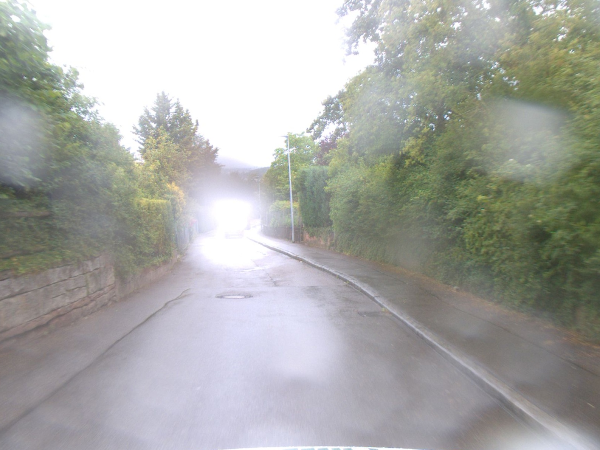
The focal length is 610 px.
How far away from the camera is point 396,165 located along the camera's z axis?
15613 mm

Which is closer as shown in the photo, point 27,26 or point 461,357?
point 27,26

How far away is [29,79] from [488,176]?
273 inches

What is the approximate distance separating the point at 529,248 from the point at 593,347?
1798 mm

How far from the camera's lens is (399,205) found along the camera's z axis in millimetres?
14863

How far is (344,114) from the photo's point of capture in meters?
14.7

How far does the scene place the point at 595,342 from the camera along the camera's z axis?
6.57 m

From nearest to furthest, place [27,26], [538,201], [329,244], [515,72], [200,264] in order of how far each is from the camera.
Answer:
[27,26] < [538,201] < [515,72] < [200,264] < [329,244]

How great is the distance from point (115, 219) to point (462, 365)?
7862 millimetres

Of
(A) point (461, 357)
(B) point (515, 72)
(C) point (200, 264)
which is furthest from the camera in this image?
(C) point (200, 264)

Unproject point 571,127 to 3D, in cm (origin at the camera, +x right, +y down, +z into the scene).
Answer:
(303, -104, 682)

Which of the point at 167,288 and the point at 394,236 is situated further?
the point at 394,236

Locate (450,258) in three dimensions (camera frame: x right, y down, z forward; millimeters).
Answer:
(2877, 611, 11693)

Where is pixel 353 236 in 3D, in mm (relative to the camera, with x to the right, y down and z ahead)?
(2014, 397, 22838)

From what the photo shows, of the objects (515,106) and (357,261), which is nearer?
(515,106)

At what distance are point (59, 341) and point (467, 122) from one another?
797cm

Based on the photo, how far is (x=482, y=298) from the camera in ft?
33.7

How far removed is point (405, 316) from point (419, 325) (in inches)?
41.1

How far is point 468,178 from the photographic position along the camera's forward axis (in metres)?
11.1

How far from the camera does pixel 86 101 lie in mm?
10968

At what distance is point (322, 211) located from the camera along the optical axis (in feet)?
89.3

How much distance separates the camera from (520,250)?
7.89m

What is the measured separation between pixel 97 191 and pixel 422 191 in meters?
6.15
